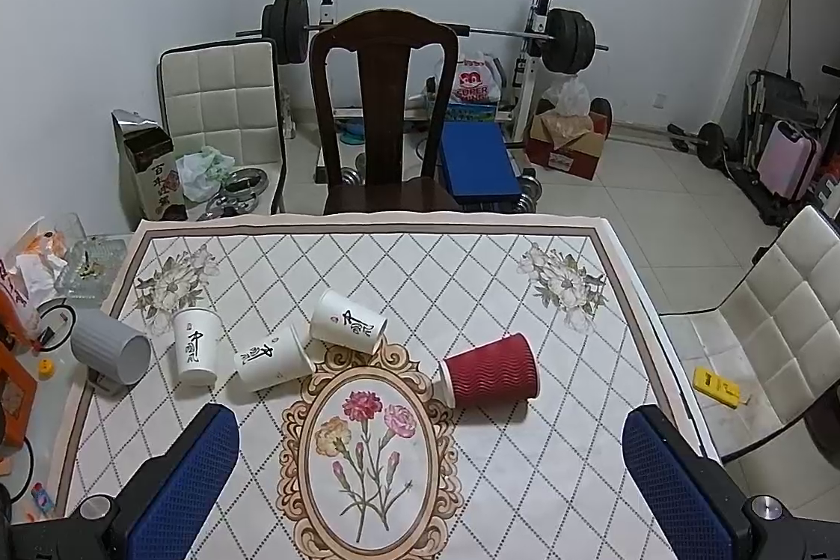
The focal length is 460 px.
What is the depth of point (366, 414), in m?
0.558
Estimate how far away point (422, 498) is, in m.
0.488
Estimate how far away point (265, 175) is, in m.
1.390
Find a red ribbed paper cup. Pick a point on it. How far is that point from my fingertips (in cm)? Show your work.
Where the fingertips would meet: at (434, 403), depth ≈ 12.9 cm
Red ribbed paper cup: at (490, 373), depth ≈ 53.8 cm
Forward = object depth - fingertip depth = 53.8 - 12.9 = 40.9 cm
Right of the fingertips ≈ 7.0 cm
Down from the fingertips ≈ 8.0 cm
Total distance = sqrt(forward^2 + right^2 + down^2) = sqrt(40.9^2 + 7.0^2 + 8.0^2) = 42.3 cm
